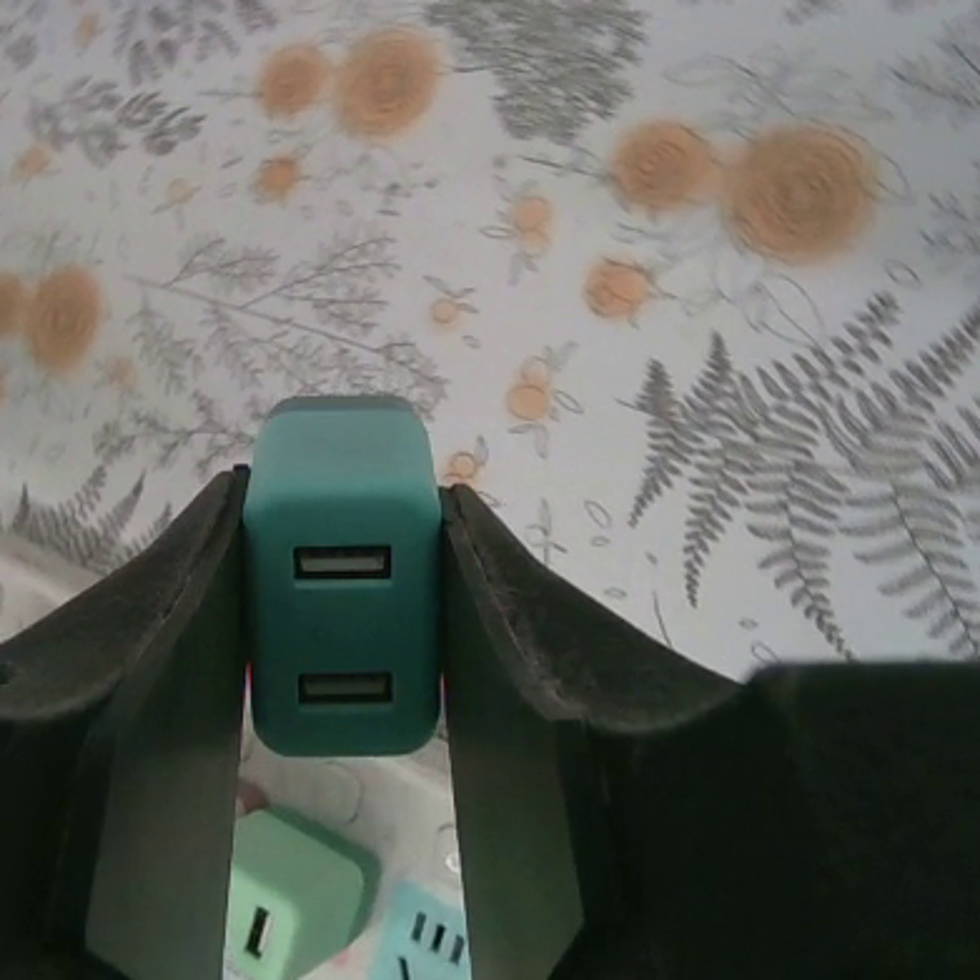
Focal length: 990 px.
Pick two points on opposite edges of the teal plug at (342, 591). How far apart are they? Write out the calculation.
Real span ~ 5.1 cm
Edges: (342, 397), (342, 755)
Span in pixels = 755 - 397 = 358 px
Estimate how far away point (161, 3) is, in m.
0.415
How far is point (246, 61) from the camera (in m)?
0.387
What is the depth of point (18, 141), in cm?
45.1
